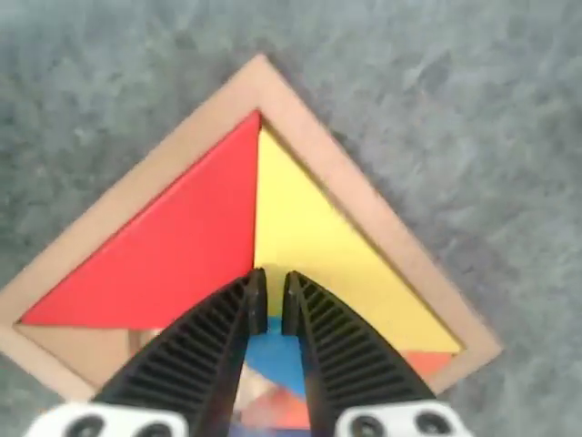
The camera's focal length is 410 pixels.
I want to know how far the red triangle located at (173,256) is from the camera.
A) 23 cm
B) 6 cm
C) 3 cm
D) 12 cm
D)
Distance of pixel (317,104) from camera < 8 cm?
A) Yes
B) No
B)
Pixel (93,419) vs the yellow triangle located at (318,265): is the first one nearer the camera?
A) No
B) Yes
B)
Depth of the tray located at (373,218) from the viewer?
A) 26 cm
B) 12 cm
B)
